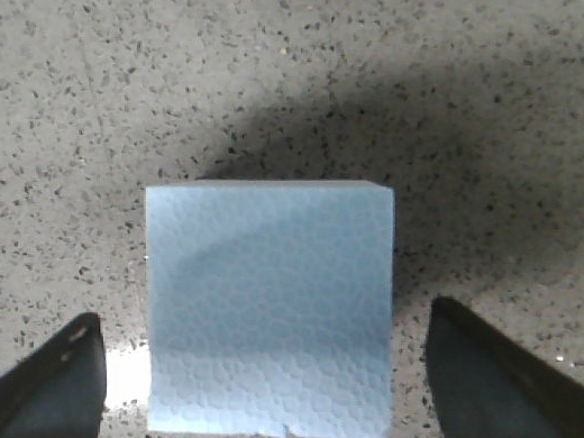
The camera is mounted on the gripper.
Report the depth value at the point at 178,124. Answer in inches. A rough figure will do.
~8in
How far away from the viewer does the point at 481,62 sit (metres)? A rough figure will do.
~0.19m
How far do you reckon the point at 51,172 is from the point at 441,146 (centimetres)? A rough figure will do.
~14cm
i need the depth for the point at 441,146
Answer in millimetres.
~188mm
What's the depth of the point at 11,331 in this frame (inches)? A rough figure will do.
~8in
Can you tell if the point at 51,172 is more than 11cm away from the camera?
yes
